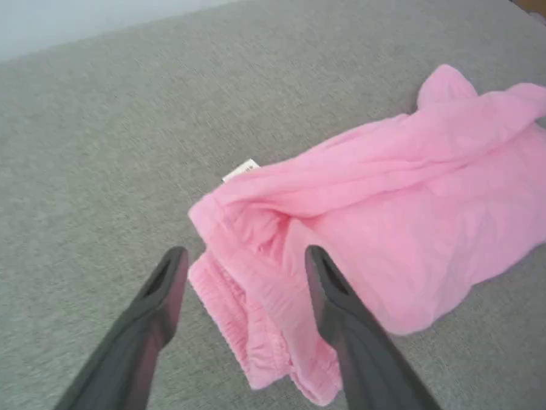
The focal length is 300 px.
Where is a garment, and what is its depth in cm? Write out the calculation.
Pixel: (431, 193)
Opposite edges: (345, 132), (449, 311)
Apparent span = √((449 - 345)² + (311 - 132)²) = 207 px
Physical span ≈ 13.9 cm
Distance = focal length × physical span / apparent span = 300 × 13.9 / 207 = 20.1 cm
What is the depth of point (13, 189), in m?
0.196
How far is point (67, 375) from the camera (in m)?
0.155
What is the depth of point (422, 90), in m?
0.273
